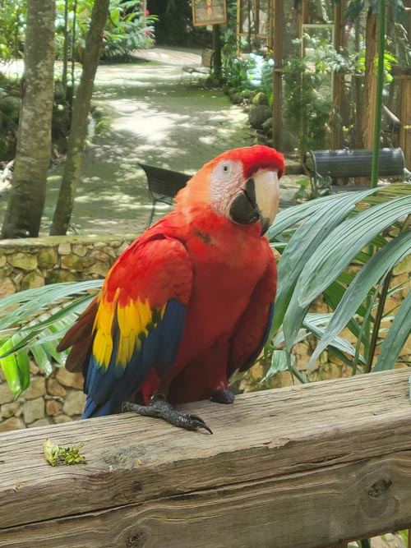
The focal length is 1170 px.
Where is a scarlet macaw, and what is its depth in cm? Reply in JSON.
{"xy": [185, 296], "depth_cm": 150.7}
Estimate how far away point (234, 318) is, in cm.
155.4
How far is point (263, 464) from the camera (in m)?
1.252
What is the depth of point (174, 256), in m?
1.491
